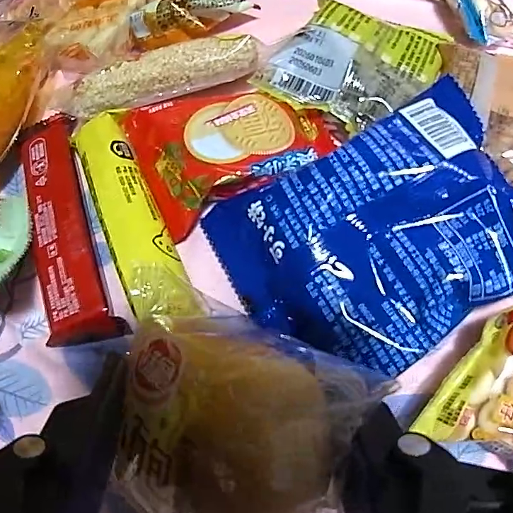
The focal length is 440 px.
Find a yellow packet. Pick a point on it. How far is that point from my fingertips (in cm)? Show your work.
Where the fingertips would meet: pixel (227, 373), depth ≈ 12.9 cm
Yellow packet: pixel (139, 241), depth ≈ 16.3 cm
Forward = object depth - fingertip depth = 16.3 - 12.9 = 3.4 cm
Right of the fingertips ≈ -3.3 cm
Down from the fingertips ≈ -4.1 cm
Straight-line distance = √(forward² + right² + down²) = √(3.4² + (-3.3)² + (-4.1)²) = 6.3 cm
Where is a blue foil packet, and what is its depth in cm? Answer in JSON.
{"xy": [363, 254], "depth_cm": 13.8}
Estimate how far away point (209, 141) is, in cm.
17.0
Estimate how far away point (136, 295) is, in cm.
15.4
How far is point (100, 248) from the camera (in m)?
0.170
